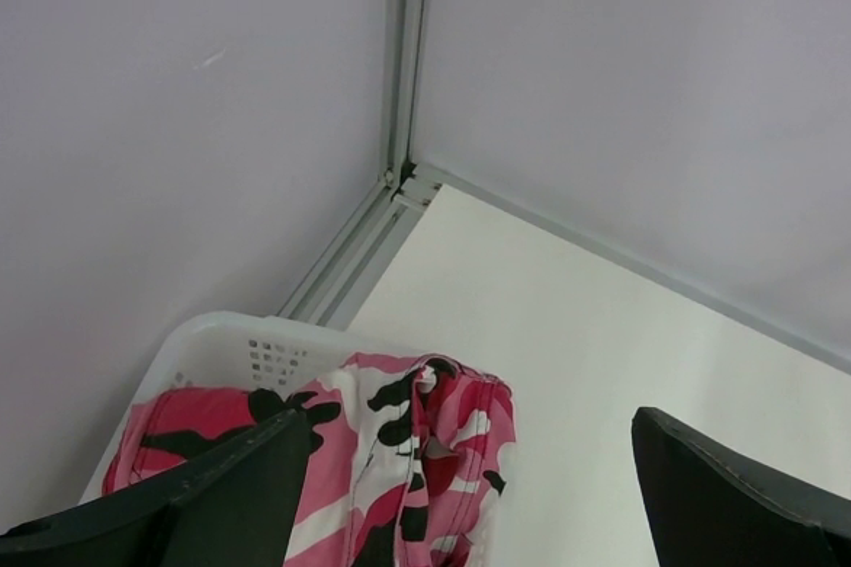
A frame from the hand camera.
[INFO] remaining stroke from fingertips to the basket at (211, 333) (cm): 19.6
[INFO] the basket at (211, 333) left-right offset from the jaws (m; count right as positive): -0.191
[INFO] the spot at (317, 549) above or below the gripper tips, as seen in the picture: below
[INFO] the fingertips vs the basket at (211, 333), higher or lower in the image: lower
